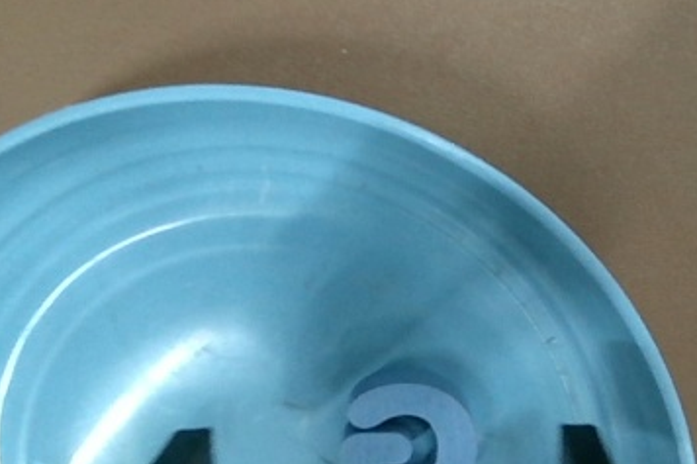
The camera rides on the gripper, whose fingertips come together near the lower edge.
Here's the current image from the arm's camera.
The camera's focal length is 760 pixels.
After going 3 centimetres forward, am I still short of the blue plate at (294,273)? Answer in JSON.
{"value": false}
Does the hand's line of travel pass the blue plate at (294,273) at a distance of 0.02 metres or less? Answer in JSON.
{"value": false}
